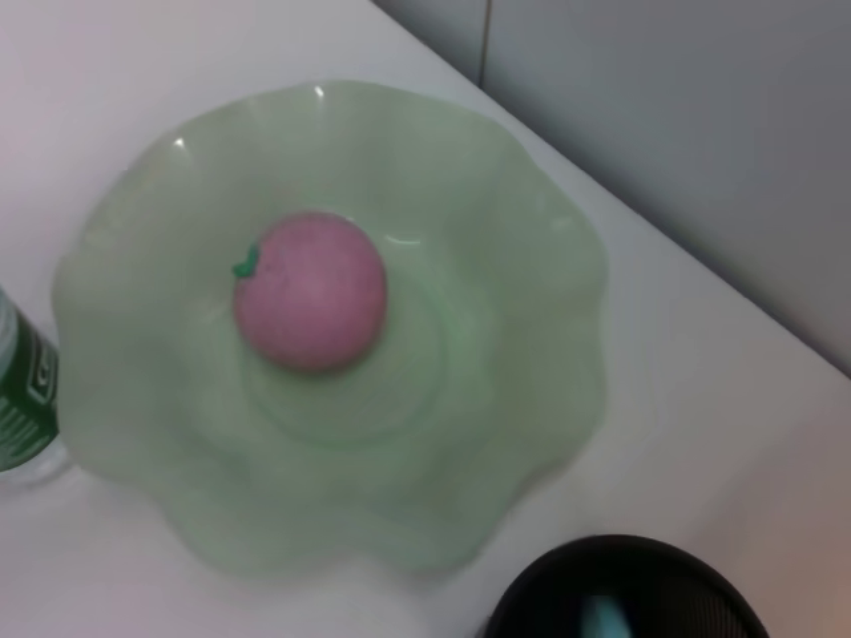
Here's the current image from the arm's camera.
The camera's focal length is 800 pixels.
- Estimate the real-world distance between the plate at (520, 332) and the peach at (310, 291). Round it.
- about 9 cm
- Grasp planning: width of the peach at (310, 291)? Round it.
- about 6 cm
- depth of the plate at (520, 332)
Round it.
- about 35 cm
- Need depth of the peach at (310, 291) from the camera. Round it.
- about 32 cm
